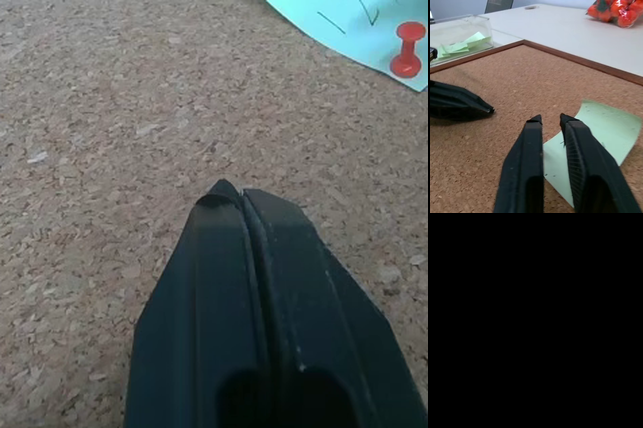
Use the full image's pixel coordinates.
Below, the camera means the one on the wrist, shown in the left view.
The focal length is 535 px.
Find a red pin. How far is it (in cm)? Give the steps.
Location: (406, 50)
Edge pixels: (404, 77), (411, 22)
Size in the image = √((411 − 404)² + (77 − 22)²) = 55 px
Physical size ≈ 1.4 cm
Depth = focal length × physical size ÷ size in the image = 535 × 1.4 ÷ 55 = 13.6 cm
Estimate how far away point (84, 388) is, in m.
0.09
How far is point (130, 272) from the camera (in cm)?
10.0
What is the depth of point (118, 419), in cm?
8.3
